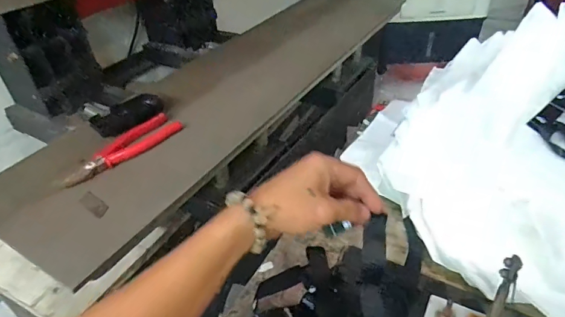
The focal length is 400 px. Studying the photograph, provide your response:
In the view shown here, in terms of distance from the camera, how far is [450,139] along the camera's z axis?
628 mm

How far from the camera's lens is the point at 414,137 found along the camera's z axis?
2.192ft

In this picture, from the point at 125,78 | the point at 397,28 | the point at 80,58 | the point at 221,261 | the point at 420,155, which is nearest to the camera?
the point at 221,261

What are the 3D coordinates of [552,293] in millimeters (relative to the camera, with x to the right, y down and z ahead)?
(335, 168, 490)

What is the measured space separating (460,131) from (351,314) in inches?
13.06

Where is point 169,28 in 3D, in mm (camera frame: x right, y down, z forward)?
(-311, -357, 1086)

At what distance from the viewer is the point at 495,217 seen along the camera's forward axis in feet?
1.813

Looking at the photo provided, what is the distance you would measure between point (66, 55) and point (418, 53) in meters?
1.236

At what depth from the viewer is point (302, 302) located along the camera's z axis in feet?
1.787

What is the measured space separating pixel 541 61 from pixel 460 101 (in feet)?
0.618

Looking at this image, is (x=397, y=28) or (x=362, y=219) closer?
(x=362, y=219)

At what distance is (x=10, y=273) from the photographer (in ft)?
1.834

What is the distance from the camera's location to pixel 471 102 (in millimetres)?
643

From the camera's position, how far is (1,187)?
0.524m

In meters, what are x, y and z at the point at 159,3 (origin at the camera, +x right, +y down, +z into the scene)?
(-0.324, -0.407, 1.038)

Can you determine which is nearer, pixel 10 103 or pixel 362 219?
pixel 362 219

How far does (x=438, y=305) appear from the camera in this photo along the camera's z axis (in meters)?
0.411

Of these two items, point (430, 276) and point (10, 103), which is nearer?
point (430, 276)

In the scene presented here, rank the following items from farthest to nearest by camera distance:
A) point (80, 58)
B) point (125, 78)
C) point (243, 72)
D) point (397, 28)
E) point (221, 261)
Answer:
point (397, 28) > point (125, 78) > point (80, 58) > point (243, 72) > point (221, 261)

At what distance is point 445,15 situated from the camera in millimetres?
1383

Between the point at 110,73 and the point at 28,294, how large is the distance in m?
0.595

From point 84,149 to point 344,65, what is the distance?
56.3cm

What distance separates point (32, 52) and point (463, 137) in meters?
0.809
